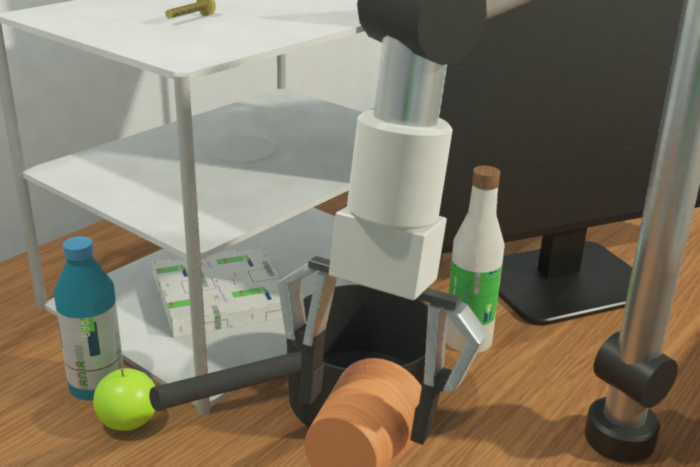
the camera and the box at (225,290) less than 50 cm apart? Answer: no
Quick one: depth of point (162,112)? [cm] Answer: 143.8 cm
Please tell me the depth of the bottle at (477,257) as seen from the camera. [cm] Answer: 97.6 cm
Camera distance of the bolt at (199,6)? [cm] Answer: 93.0 cm
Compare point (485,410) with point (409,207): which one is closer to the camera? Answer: point (409,207)
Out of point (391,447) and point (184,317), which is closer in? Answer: point (391,447)
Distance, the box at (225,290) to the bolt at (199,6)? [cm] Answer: 36.4 cm
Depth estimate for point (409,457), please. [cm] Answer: 87.1 cm
